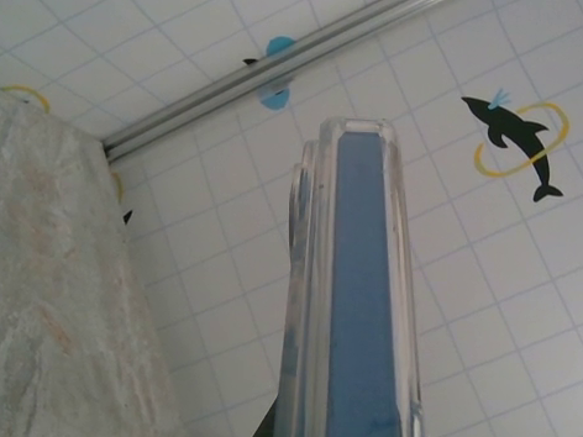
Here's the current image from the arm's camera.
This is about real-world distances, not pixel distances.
1. How far is point 435,284 from point 1,232?
0.51 metres
2. Range to point 131,415?
0.55 metres
3. Along the viewing direction, how far away is point 530,240?
0.62 metres
4. Please determine whether point 1,232 is closer to the camera than point 563,264.
yes
5. Is point 131,293 more than 1.2 metres from where the picture was taken?
no
6. What's the depth to point 435,284?
0.65 metres
7. Where along the depth axis is point 48,198, counting from the camera?
0.59 metres
